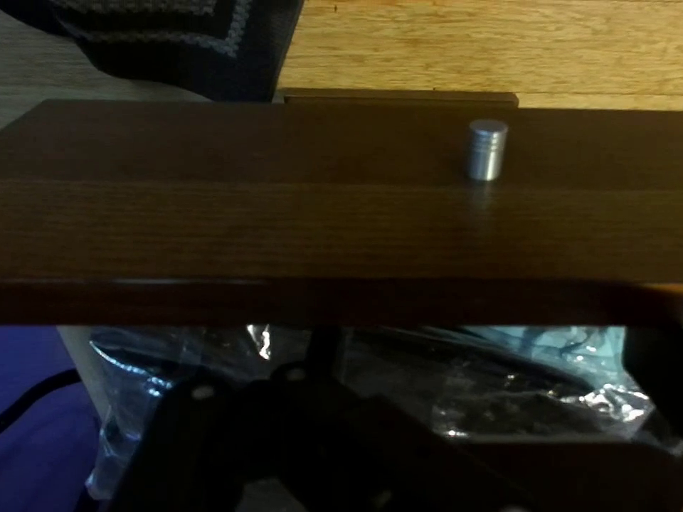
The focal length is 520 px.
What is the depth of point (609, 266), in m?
0.14
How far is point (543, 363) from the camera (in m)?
0.19
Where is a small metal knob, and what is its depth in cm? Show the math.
Location: (489, 129)
Opposite edges: (485, 181), (489, 119)
Size in the image = √((489 − 485)² + (181 − 119)²) = 62 px
True size ≈ 2.0 cm
Distance from the camera = focal length × true size ÷ size in the image = 520 × 2.0 ÷ 62 = 16.8 cm
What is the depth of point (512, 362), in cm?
18.5
